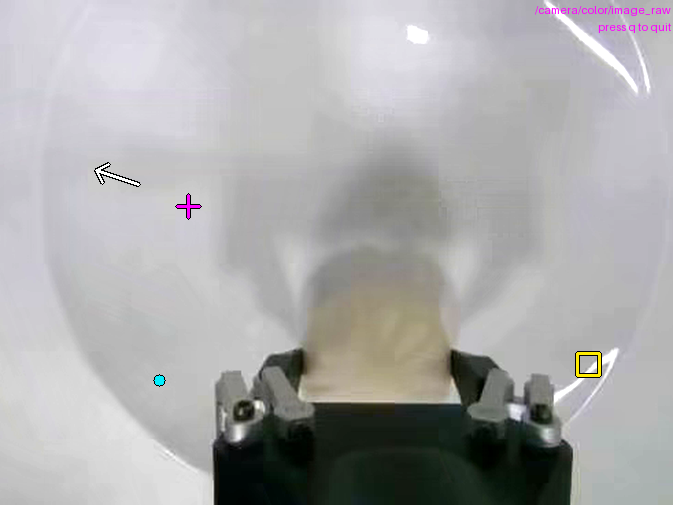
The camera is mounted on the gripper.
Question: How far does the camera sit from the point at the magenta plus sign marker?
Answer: 237 mm.

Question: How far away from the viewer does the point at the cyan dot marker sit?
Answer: 242 mm.

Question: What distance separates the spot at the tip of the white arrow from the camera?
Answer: 227 mm.

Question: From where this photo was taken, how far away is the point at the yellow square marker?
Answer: 241 mm.

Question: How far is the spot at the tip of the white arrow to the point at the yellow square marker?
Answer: 275 mm.

